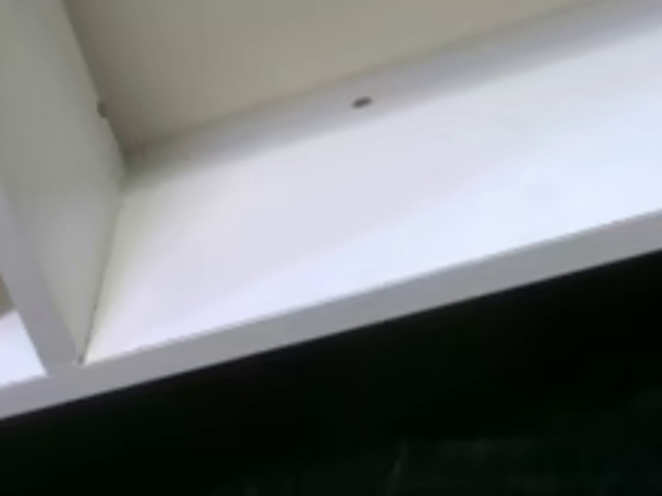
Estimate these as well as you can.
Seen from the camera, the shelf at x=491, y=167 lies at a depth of 0.36 metres.
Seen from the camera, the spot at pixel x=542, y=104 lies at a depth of 0.40 metres.
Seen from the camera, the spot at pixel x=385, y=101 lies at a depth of 0.45 metres.
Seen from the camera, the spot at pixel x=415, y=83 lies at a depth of 0.46 metres.
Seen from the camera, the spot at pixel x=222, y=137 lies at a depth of 0.46 metres.
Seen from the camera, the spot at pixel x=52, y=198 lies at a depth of 0.33 metres.
